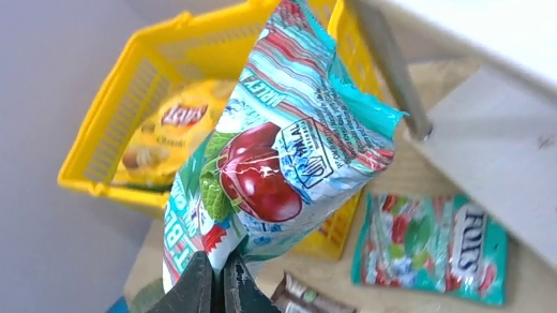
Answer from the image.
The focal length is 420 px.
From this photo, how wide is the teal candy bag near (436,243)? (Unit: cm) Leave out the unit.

11.8

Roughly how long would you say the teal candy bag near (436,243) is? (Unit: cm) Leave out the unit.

16.8

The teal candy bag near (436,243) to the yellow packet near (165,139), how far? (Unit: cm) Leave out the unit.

42.3

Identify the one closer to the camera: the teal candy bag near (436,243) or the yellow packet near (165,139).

teal candy bag

